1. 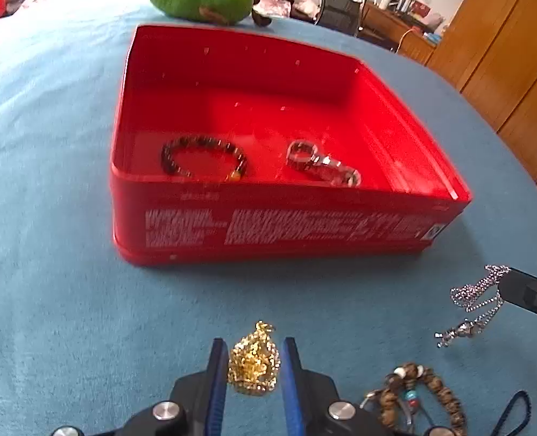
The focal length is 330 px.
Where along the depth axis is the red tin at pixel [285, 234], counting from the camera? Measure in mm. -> 193
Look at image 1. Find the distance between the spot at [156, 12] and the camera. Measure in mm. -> 480
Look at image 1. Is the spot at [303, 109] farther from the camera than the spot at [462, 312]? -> Yes.
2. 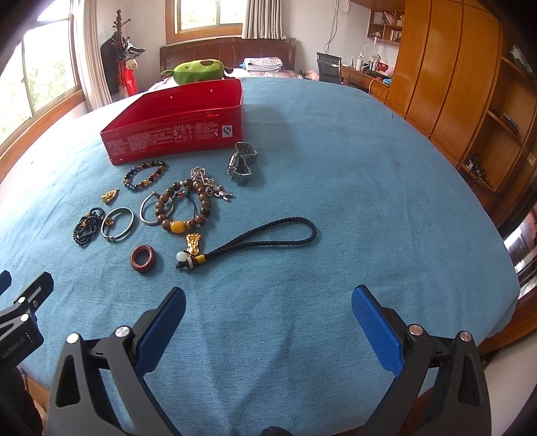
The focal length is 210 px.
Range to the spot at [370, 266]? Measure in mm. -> 191
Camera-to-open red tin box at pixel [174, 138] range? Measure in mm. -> 270
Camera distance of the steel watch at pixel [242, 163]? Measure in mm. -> 253
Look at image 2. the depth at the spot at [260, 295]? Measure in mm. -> 170
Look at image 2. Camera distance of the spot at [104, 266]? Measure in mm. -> 170
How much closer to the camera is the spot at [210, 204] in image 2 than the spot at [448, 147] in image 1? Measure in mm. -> 228
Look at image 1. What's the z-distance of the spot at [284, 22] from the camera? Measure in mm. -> 602
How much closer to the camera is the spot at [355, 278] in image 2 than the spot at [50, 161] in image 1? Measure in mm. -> 28
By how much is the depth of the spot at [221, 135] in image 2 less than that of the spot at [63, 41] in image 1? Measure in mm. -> 69
